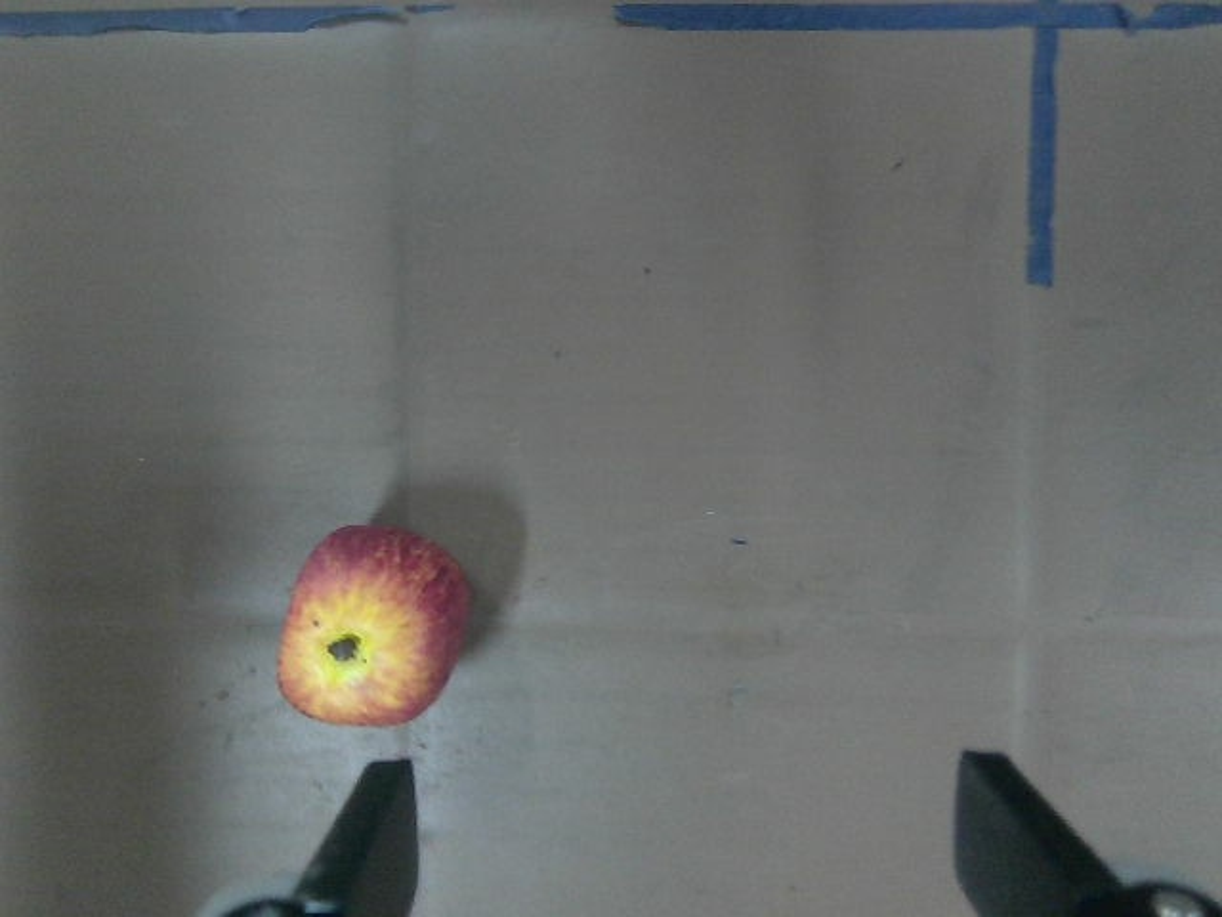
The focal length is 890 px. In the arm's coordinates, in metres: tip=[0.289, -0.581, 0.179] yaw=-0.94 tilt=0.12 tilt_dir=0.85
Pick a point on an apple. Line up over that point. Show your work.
Apple: pixel (371, 640)
Going straight down, the gripper lands at: (663, 614)
Gap right in the picture: about -0.097 m
Gap up in the picture: about 0.003 m
Picture right, in the arm's axes = (cos(yaw), sin(yaw)) = (cos(-0.94), sin(-0.94)) = (0.590, -0.808)
Picture up, in the arm's axes = (-sin(yaw), cos(yaw)) = (0.808, 0.590)
Move = gap right * picture right + gap up * picture up = -0.097 * (0.590, -0.808) + 0.003 * (0.808, 0.590) = (-0.055, 0.080) m
Target = tip + move = (0.289, -0.581) + (-0.055, 0.080) = (0.234, -0.501) m
Distance to move = sqrt((-0.055)^2 + 0.080^2) = 0.097 m
Lined up to begin with (within 0.02 m)? 0.097 >= 0.02, so no
